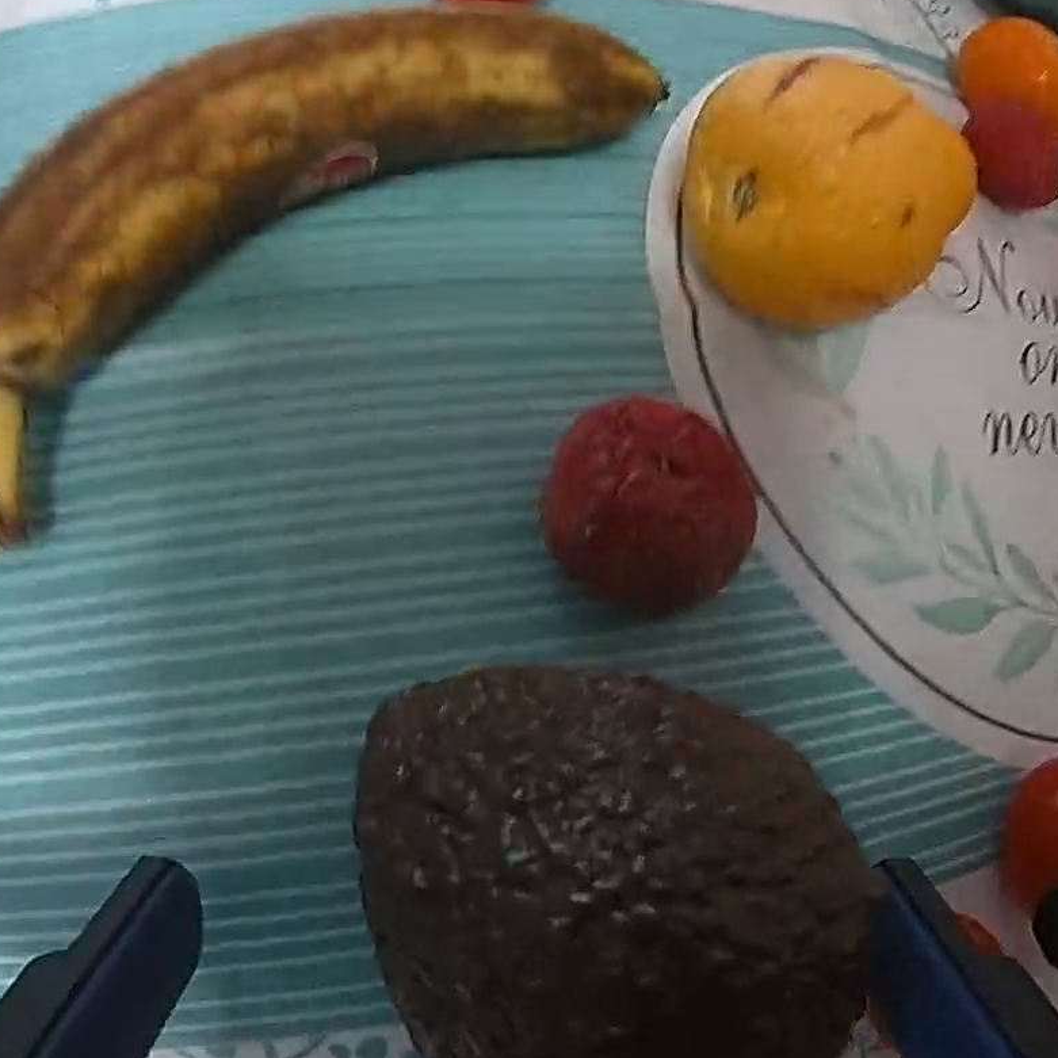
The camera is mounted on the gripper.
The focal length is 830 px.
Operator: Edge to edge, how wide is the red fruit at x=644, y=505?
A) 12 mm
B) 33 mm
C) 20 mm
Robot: B) 33 mm
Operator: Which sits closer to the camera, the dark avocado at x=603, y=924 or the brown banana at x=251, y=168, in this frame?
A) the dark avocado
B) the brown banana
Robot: A) the dark avocado
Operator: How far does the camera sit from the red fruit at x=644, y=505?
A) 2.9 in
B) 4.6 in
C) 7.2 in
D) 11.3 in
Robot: B) 4.6 in
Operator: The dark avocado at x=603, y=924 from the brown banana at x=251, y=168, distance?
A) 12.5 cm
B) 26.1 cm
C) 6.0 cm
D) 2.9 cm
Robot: A) 12.5 cm
